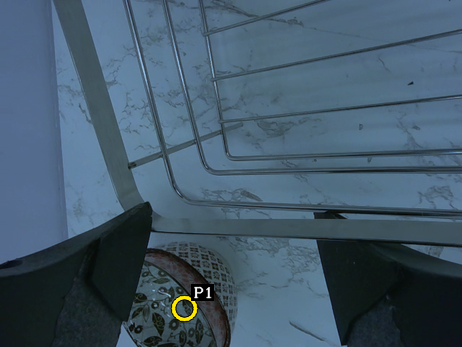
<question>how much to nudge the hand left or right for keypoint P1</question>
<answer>4.9cm left</answer>
